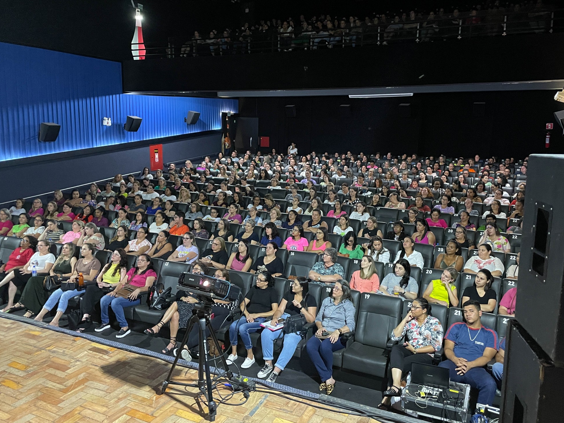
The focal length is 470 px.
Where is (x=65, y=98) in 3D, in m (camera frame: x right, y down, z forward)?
(-5.76, -3.01, 12.65)

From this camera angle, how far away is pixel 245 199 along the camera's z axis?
9.52 meters

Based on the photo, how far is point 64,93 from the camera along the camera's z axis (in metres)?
12.6

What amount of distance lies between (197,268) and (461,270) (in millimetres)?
3241

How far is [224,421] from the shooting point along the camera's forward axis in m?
3.35

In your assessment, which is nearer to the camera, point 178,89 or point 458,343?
point 458,343

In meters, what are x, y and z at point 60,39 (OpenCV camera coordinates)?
(-5.73, -4.46, 12.27)

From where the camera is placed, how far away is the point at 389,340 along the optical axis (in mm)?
4377

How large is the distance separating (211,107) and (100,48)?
6.72m

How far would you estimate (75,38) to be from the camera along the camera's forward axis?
1270cm

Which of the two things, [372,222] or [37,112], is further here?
[37,112]

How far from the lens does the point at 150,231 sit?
7890 mm

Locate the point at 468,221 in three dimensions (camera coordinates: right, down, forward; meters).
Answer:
(3.01, 0.15, 7.52)

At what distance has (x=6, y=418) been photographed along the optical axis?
331 centimetres

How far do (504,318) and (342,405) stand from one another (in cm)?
187

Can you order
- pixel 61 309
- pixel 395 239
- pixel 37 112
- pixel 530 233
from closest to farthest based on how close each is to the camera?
pixel 530 233 → pixel 61 309 → pixel 395 239 → pixel 37 112

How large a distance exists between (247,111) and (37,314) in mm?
16449

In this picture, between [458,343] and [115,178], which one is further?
[115,178]

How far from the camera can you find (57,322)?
5.65 meters

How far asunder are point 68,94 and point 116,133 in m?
2.05

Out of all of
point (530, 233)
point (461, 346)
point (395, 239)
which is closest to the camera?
point (530, 233)

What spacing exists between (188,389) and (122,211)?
526 cm

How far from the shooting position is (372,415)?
337 centimetres
